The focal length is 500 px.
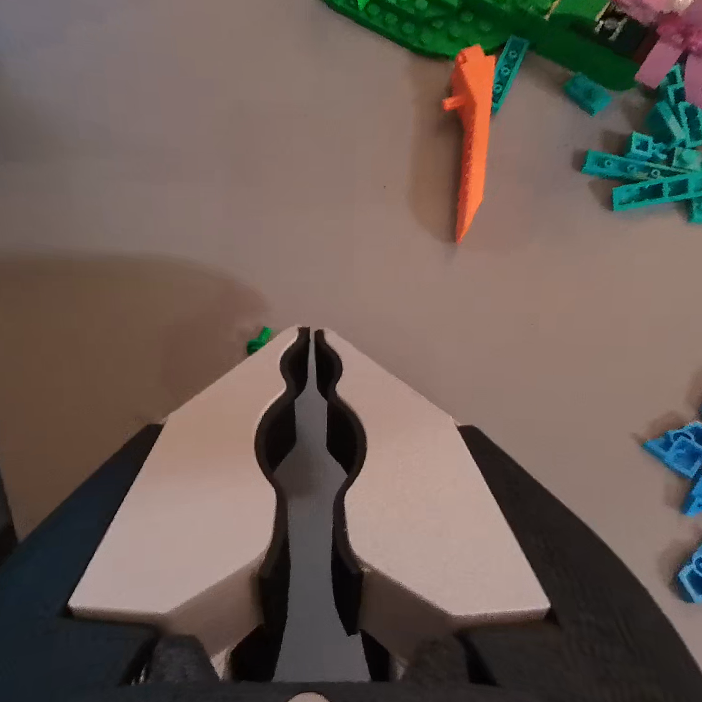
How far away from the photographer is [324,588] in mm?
153

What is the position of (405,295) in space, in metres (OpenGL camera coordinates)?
(0.018, 0.018, -0.179)

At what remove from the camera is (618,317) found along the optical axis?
17.8cm

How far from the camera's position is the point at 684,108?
0.637ft

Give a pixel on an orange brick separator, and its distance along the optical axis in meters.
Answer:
(470, 140), 0.179 meters

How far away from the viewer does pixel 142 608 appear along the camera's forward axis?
0.200 feet

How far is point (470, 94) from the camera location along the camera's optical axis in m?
0.183

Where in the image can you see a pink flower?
(700, 30)

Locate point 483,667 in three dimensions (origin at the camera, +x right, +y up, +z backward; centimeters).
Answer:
(1.5, -3.7, -5.8)

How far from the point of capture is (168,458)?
85mm

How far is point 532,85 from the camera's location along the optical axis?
0.202m

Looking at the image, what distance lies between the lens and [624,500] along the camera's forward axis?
0.162 meters
